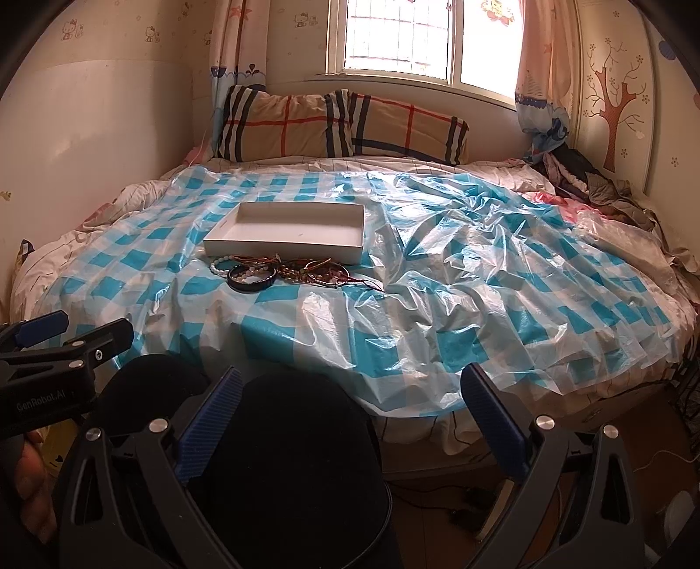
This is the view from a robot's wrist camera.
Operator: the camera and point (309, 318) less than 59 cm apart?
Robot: yes
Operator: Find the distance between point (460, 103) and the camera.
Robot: 105.7 cm
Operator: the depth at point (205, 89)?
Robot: 100.1 cm
